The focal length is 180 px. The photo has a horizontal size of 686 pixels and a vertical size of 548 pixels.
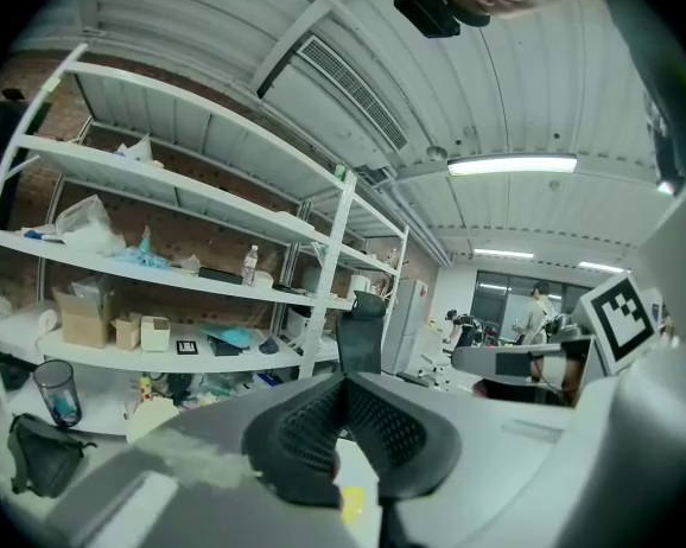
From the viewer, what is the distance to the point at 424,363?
2.433 metres

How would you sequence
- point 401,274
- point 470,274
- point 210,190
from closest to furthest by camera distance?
point 210,190 → point 401,274 → point 470,274

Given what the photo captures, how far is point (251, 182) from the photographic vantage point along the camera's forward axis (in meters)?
1.253

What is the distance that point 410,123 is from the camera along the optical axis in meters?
1.376

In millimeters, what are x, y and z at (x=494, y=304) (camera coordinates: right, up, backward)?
(3737, -713, -3647)

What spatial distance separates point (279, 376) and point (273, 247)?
3.802 feet

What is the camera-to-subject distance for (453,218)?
276.3 centimetres

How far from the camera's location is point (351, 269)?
2.185m

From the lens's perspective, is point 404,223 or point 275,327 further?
point 404,223

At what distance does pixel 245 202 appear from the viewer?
741 millimetres

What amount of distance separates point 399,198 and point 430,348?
208.1 cm

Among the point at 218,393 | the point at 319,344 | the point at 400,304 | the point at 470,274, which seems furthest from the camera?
the point at 470,274

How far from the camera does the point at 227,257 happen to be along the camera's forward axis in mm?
1221

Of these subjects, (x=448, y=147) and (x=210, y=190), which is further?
(x=448, y=147)

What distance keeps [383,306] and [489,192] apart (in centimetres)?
216.2

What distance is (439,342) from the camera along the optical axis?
2.157m

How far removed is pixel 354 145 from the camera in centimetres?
150.4

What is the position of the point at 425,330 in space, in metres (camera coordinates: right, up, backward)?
(1.228, -0.829, -2.460)

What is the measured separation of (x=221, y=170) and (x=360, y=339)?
156.0 cm

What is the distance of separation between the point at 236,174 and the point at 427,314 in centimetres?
486.4

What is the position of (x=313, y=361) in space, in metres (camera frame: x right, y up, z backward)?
(-0.198, -0.602, -1.144)

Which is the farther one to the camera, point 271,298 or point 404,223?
point 404,223

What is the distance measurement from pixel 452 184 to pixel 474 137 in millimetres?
771
